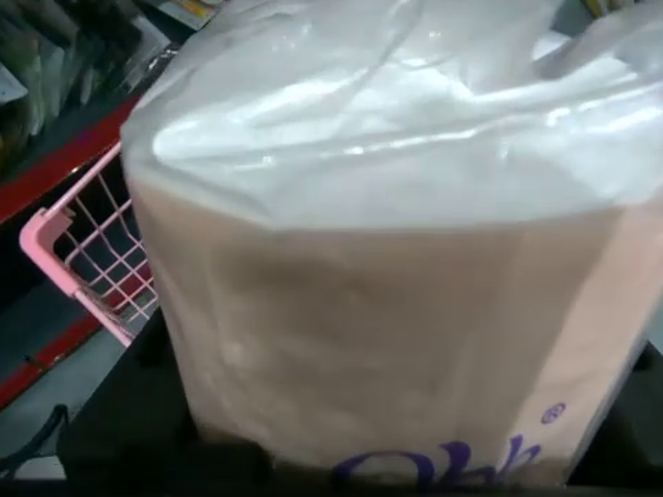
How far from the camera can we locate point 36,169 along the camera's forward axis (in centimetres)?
66.4

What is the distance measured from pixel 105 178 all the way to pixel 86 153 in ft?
1.032

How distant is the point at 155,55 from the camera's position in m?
0.708

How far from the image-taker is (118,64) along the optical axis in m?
0.688

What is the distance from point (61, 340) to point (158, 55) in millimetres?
653

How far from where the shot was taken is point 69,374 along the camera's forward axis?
1016 millimetres

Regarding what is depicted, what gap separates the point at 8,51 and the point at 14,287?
1.581ft

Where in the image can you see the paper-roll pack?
[424, 276]

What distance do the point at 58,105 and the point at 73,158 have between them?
3.02 inches

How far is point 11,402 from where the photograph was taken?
0.991 m

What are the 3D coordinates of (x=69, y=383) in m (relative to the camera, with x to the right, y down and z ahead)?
(-0.584, 0.301, 1.013)

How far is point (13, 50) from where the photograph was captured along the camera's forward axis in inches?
25.08

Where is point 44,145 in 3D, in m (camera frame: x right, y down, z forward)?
(-0.417, -0.150, 0.661)

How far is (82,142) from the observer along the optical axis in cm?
68.3

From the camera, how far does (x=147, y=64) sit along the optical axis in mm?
704
